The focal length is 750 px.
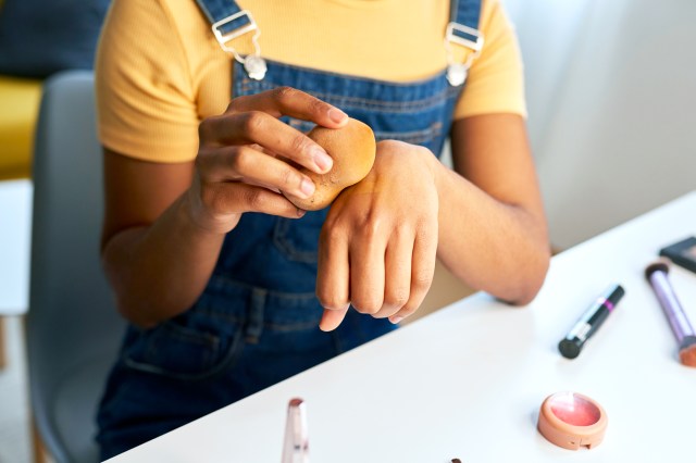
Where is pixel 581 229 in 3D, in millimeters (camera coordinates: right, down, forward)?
(503, -4, 1624)

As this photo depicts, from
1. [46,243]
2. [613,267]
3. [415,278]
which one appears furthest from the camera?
[46,243]

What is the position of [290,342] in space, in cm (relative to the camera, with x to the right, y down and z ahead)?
(-5, 10, 71)

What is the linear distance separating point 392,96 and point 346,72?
48mm

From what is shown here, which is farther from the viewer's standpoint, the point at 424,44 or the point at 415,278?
the point at 424,44

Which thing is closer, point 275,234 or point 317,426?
point 317,426

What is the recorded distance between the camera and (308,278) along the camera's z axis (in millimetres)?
708

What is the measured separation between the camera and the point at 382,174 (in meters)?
0.46

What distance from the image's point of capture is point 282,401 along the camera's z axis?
483mm

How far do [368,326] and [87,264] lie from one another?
35 cm

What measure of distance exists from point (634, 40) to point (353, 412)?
1224 millimetres

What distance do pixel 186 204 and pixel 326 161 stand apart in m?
0.15

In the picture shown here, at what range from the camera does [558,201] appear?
65.1 inches

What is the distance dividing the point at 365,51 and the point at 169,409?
0.37 m

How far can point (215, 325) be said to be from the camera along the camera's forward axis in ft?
2.25

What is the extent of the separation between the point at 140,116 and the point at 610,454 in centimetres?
45

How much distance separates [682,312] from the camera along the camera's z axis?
594mm

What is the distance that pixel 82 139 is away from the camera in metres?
0.87

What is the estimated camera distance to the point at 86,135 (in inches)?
34.4

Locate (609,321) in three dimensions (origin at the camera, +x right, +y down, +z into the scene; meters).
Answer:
(0.21, 0.07, 0.59)

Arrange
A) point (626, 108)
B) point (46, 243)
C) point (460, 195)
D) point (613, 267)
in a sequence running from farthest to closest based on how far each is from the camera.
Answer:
point (626, 108) > point (46, 243) > point (613, 267) > point (460, 195)

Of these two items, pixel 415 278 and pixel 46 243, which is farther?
pixel 46 243

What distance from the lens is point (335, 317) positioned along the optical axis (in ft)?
1.43
